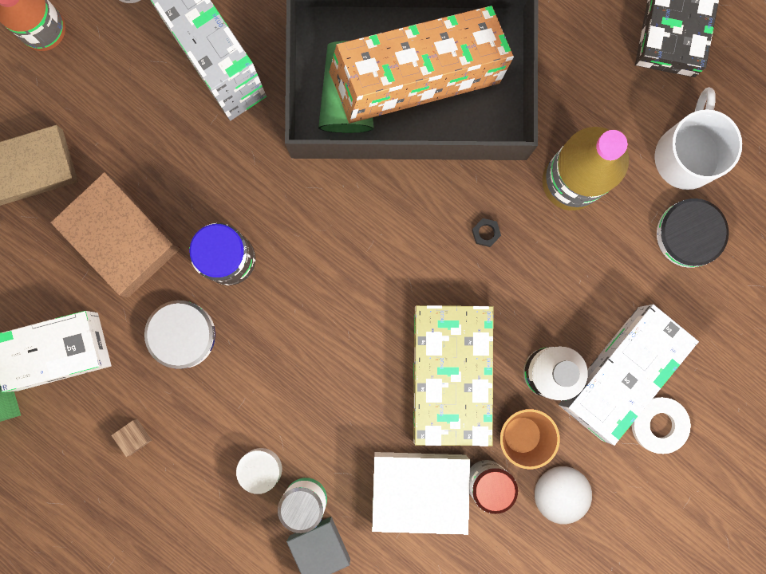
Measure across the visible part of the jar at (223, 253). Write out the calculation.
Real size ≈ 6.6 cm
Endpoints: (202, 275), (242, 235)
Size in the image = √((242 - 202)² + (275 - 235)²) = 57 px
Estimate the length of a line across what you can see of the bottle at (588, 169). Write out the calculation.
Real size ≈ 7.2 cm
Endpoints: (564, 145), (609, 190)
Size in the image = √((609 - 564)² + (190 - 145)²) = 64 px
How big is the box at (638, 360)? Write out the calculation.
Real size ≈ 16.5 cm
Endpoints: (584, 427), (672, 320)
Size in the image = √((672 - 584)² + (427 - 320)²) = 139 px
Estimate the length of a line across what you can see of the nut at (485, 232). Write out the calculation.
Real size ≈ 3.7 cm
Endpoints: (475, 243), (496, 222)
Size in the image = √((496 - 475)² + (243 - 222)²) = 30 px
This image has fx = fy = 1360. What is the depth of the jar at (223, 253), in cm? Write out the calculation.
Depth = focal length × real size / size in the image = 1360 × 6.6 / 57 = 157.5 cm
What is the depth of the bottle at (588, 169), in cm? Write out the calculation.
Depth = focal length × real size / size in the image = 1360 × 7.2 / 64 = 153.0 cm
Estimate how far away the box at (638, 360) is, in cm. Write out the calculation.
Depth = focal length × real size / size in the image = 1360 × 16.5 / 139 = 161.4 cm
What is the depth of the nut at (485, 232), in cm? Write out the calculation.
Depth = focal length × real size / size in the image = 1360 × 3.7 / 30 = 167.7 cm
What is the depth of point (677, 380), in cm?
172.0
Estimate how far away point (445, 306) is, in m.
1.653
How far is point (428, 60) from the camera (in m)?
1.627
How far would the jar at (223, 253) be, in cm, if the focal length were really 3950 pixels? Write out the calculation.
Depth = focal length × real size / size in the image = 3950 × 6.6 / 57 = 457.4 cm
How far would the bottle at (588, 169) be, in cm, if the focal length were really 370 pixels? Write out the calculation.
Depth = focal length × real size / size in the image = 370 × 7.2 / 64 = 41.6 cm
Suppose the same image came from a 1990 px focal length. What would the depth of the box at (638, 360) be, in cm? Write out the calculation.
Depth = focal length × real size / size in the image = 1990 × 16.5 / 139 = 236.2 cm
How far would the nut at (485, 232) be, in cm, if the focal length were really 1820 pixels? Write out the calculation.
Depth = focal length × real size / size in the image = 1820 × 3.7 / 30 = 224.5 cm
